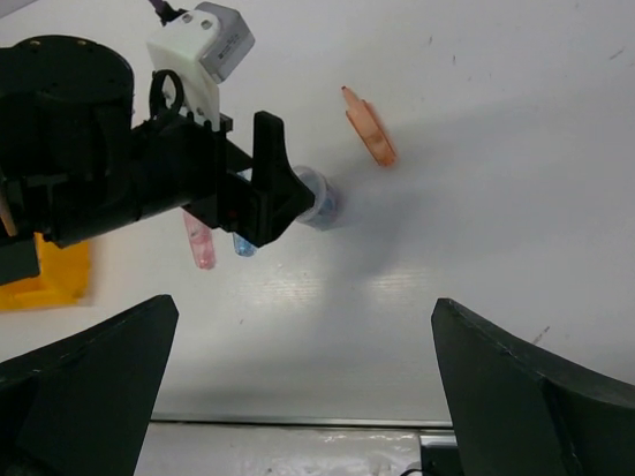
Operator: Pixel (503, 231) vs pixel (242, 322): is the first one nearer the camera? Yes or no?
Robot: Yes
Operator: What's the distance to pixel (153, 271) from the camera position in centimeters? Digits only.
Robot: 60.6
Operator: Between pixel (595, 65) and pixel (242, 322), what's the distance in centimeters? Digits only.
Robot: 45.4
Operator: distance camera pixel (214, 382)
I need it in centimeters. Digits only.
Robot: 54.4
